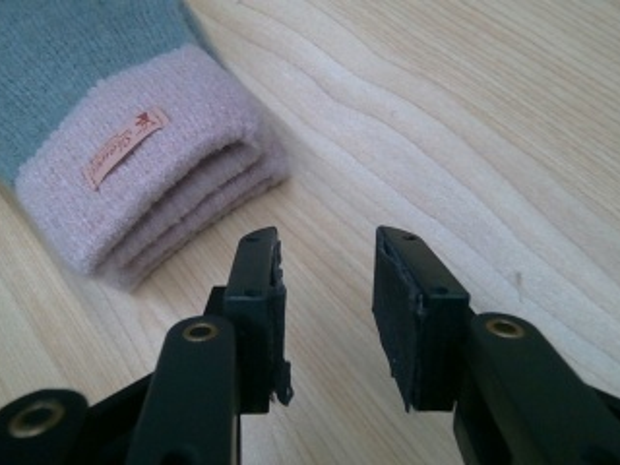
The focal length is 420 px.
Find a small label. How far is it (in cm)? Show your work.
Pixel: (152, 121)
Edge pixels: (88, 177), (161, 110)
Apparent span = √((161 − 88)² + (177 − 110)²) = 99 px
Physical span ≈ 3.3 cm
Distance = focal length × physical span / apparent span = 420 × 3.3 / 99 = 14.0 cm
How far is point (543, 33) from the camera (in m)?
0.17
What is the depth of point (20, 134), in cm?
17.7
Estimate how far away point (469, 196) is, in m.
0.15
